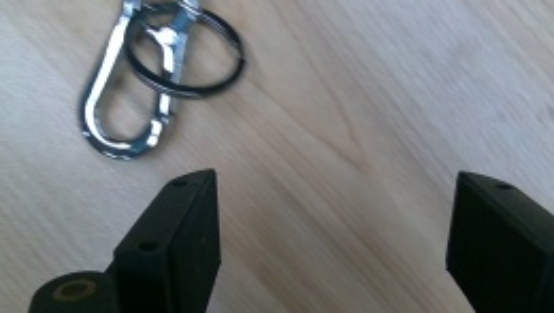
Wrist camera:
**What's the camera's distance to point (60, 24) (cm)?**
About 12.3 cm

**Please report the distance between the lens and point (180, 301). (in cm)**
About 7.3 cm

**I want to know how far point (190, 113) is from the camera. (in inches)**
About 4.9 in

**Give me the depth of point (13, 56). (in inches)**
About 4.9 in

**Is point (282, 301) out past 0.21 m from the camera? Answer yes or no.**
No

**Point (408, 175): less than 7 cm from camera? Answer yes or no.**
No

